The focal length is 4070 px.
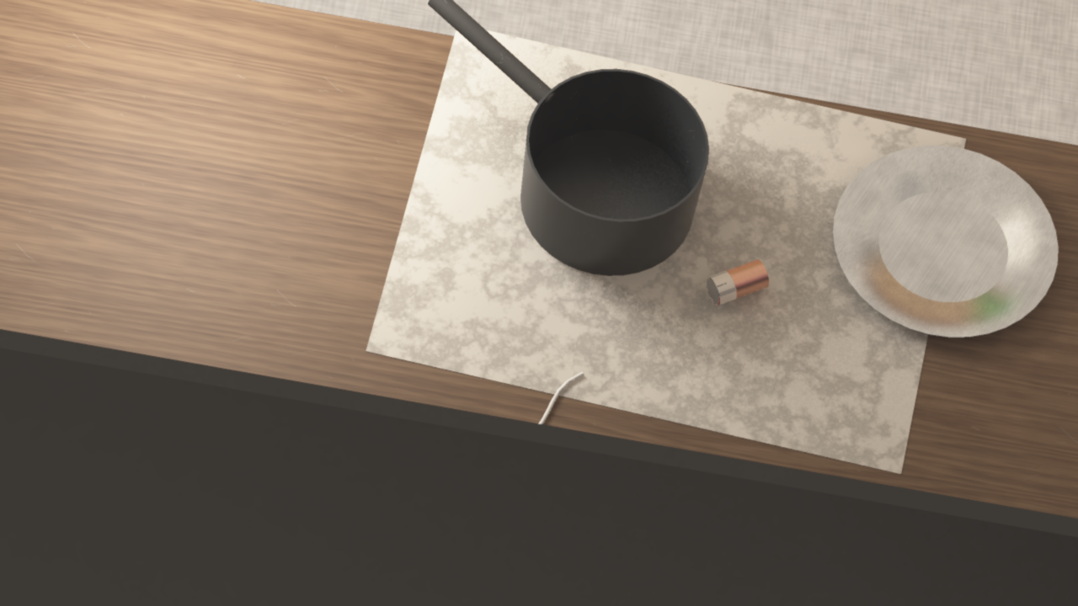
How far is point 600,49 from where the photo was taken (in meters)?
5.435

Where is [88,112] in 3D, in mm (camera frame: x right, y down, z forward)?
(-500, -212, 4523)

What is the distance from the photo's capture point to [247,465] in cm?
389.6

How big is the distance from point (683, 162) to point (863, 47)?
1.001 meters

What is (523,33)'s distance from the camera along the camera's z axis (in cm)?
543.8

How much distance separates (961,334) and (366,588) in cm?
77.7

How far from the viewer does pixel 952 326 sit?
445.3cm

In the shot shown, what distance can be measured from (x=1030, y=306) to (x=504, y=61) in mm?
637

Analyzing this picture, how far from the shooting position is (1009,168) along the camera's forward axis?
4.565 m

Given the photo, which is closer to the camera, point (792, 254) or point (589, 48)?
point (792, 254)

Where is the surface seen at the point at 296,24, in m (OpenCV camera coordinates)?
(-0.274, -0.315, 4.609)

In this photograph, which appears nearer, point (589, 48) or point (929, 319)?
point (929, 319)

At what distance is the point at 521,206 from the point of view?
14.756 ft

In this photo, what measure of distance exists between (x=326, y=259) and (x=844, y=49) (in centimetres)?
124.2

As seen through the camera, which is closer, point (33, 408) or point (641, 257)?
point (33, 408)

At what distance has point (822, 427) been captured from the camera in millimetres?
4389

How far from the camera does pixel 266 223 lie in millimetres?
4466

